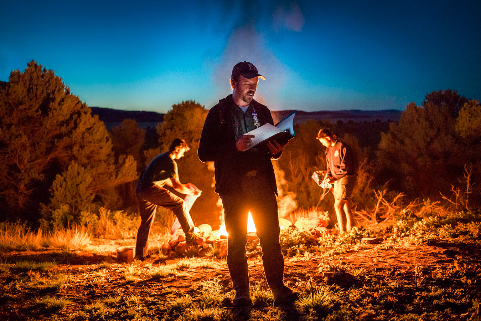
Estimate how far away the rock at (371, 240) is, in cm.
546.5
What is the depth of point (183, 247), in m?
6.074
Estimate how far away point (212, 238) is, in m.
6.229
